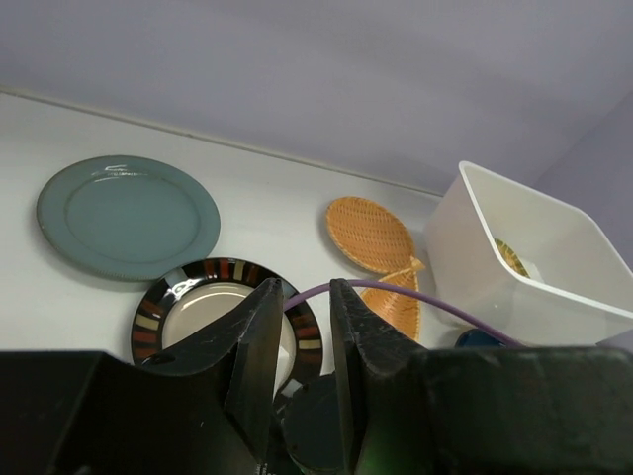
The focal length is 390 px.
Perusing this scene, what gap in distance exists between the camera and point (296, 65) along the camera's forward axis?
2.110ft

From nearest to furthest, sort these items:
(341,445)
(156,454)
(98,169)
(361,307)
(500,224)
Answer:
1. (156,454)
2. (361,307)
3. (341,445)
4. (98,169)
5. (500,224)

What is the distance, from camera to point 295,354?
0.473 metres

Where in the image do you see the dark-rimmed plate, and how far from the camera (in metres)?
[223,296], 0.487 metres

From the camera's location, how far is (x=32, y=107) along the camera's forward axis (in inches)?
22.46

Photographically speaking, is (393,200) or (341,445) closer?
(341,445)

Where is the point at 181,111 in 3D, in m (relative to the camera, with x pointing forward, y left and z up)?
(0.666, 0.238, 0.228)

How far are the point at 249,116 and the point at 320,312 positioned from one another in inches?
15.05

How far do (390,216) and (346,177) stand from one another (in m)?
0.131

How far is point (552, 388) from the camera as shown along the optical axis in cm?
3.2

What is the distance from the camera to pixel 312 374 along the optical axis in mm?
454

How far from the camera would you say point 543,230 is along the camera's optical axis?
30.82 inches

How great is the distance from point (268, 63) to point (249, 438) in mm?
643

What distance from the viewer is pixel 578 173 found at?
0.878 metres

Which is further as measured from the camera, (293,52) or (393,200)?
(393,200)

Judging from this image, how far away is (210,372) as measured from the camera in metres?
0.061

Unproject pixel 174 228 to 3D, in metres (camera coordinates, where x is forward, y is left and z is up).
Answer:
(0.525, 0.197, 0.020)

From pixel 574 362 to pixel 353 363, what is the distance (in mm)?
43
